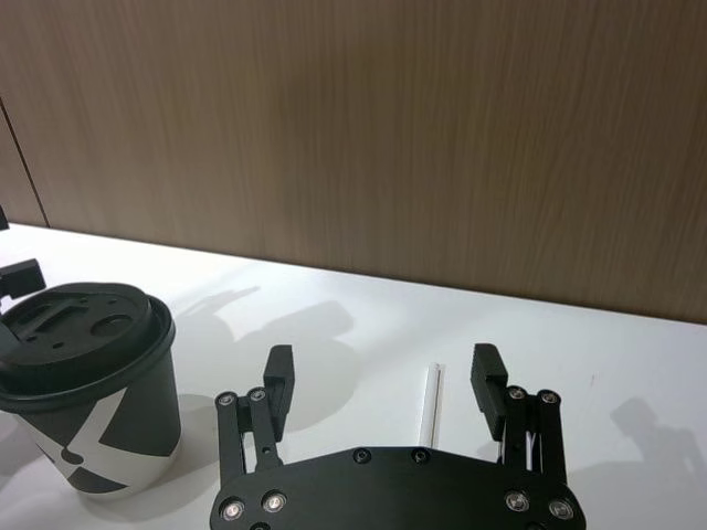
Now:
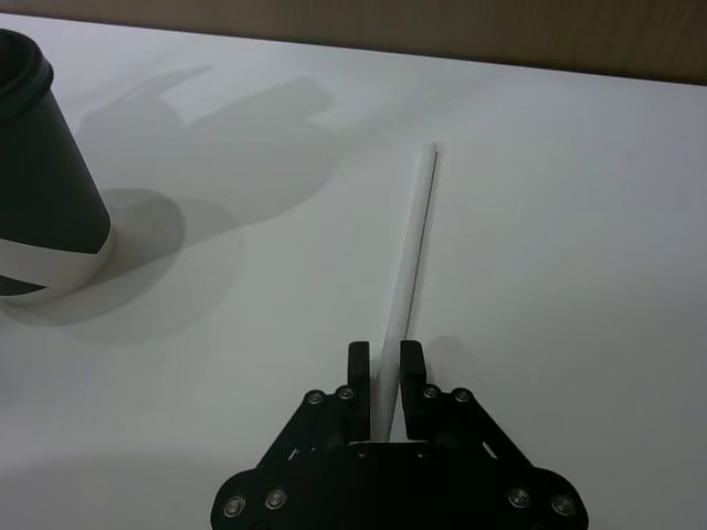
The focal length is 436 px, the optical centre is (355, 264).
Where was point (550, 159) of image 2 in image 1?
[531, 377]
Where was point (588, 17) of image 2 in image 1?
[548, 265]
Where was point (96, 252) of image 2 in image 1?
[168, 455]
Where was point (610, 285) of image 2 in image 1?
[589, 495]
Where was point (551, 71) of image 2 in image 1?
[527, 299]
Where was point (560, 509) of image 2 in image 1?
on the gripper
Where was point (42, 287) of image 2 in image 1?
[124, 486]
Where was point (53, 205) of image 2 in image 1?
[154, 422]
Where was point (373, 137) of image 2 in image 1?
[389, 354]
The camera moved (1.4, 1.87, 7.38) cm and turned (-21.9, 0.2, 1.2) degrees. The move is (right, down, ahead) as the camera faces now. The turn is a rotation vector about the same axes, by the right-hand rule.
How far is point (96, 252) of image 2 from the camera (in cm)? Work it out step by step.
In image 1: (168, 455)
Lens distortion: small
Without the rotation = (168, 455) rotated by (21.9, -0.2, -1.2) degrees = (184, 281)
Disparity in x = 184 - 96 = 88 px
Pixels from centre = 184 - 355 = -171 px
Depth = (focal length * move right - pixels from centre * move ahead) / disparity = (436 * 1.4 - (-171) * 7.38) / 88 = (610.4 - (-1261.98)) / 88 = 1872.38 / 88 = 21.3 cm
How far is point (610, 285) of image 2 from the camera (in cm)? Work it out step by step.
In image 1: (589, 495)
Lens distortion: small
Without the rotation = (589, 495) rotated by (21.9, -0.2, -1.2) degrees = (564, 306)
Disparity in x = 564 - 610 = -46 px
Pixels from centre = 564 - 355 = 209 px
Depth = (focal length * move right - pixels from centre * move ahead) / disparity = (436 * 1.4 - 209 * 7.38) / (-46) = (610.4 - 1542.42) / (-46) = -932.02 / (-46) = 20.3 cm
